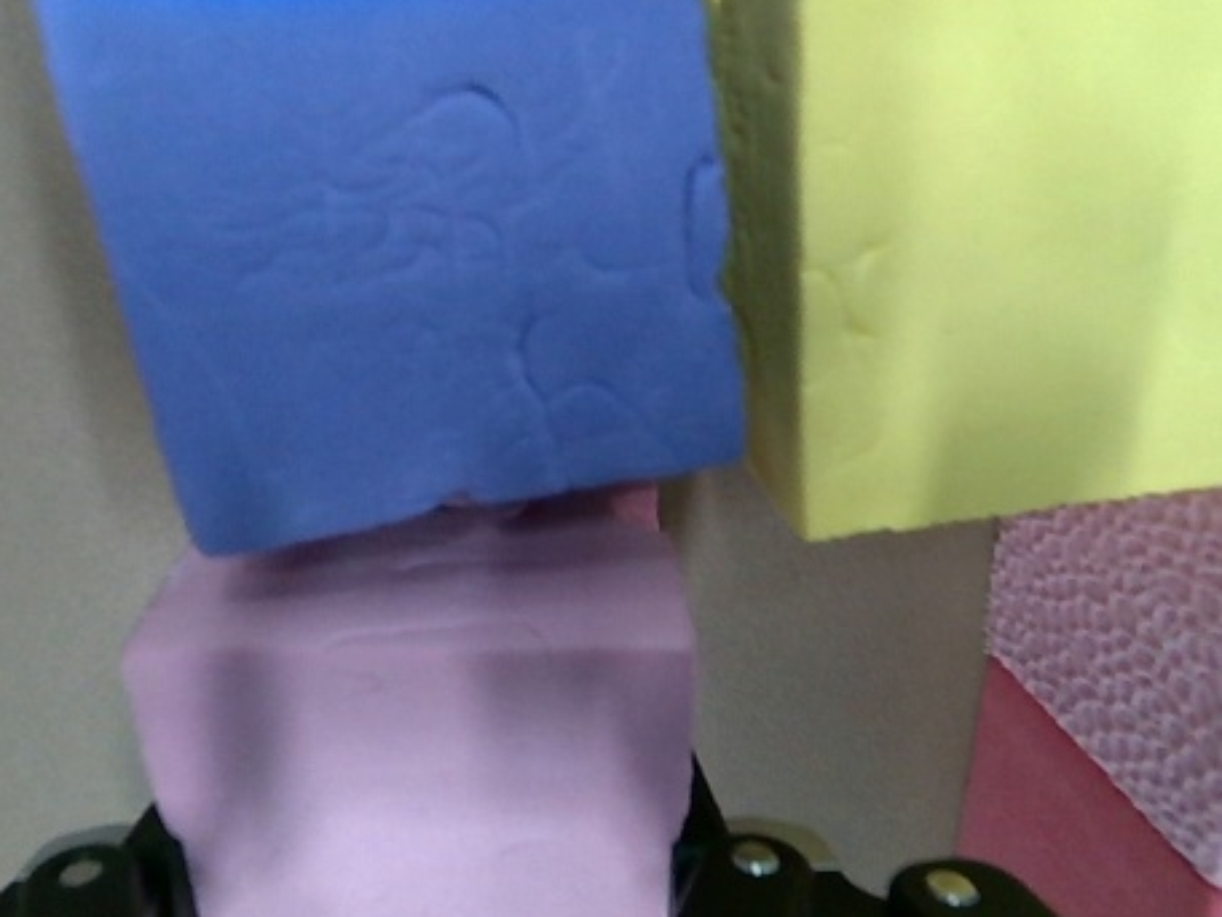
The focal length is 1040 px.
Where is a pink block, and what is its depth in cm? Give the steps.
Location: (416, 730)
Endpoints: (154, 793), (690, 746)
Size in pixels = sqrt((690 - 154)**2 + (793 - 746)**2) = 538 px
Real size ~ 5.9 cm
Distance = focal length * real size / size in pixels = 1040 * 5.9 / 538 = 11.4 cm
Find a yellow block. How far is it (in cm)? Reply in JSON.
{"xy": [1041, 154], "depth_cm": 10.0}
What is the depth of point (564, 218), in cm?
9.9
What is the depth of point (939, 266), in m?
0.103
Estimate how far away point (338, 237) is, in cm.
9.8
